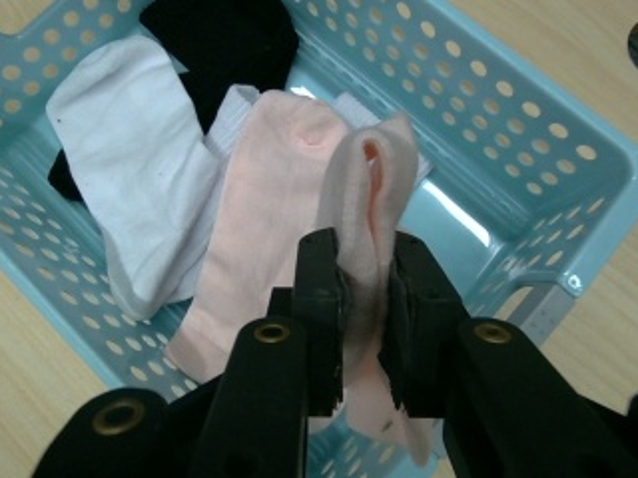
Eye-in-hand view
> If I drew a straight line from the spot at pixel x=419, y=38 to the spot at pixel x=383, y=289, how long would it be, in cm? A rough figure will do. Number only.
16
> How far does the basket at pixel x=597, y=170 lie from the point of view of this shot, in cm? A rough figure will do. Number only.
19
